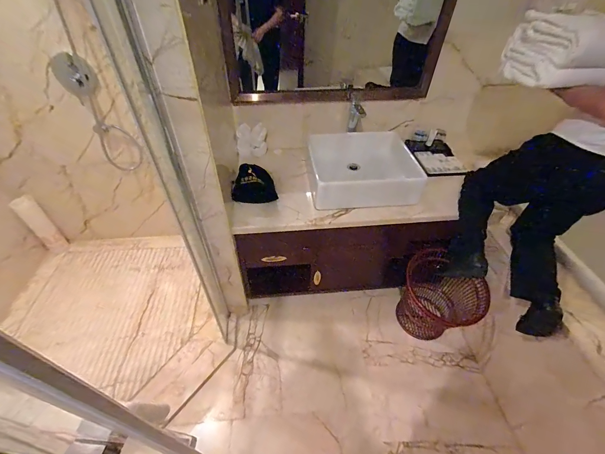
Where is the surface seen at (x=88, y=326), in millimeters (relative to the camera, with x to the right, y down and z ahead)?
(-1274, 594, 1686)

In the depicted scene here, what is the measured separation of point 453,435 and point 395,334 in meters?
0.482

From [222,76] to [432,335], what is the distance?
1.684m

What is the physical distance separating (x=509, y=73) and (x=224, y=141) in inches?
50.18

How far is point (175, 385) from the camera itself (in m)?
1.372

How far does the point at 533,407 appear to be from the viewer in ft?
3.818

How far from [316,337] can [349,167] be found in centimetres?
91.1

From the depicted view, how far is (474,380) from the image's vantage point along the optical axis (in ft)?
4.571

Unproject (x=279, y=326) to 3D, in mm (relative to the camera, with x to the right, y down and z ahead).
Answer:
(-129, 552, 1577)

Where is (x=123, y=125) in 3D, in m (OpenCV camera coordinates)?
(-0.930, -0.525, 1.473)

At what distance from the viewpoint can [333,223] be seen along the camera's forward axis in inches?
47.94

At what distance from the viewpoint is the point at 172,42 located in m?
0.666

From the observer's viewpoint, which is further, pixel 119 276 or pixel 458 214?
pixel 119 276

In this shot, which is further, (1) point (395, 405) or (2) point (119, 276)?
(2) point (119, 276)

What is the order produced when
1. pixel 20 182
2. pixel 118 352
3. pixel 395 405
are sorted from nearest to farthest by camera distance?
pixel 395 405 → pixel 118 352 → pixel 20 182

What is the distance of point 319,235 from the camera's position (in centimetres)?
141.9

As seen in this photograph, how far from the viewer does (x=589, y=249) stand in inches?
65.89

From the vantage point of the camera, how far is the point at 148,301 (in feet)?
5.656

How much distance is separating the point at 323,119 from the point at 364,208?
0.668 m

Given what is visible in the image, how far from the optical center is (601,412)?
0.905 metres

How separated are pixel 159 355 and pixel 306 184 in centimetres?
118.5

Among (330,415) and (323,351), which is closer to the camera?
(330,415)

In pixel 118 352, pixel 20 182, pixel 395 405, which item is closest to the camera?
pixel 395 405
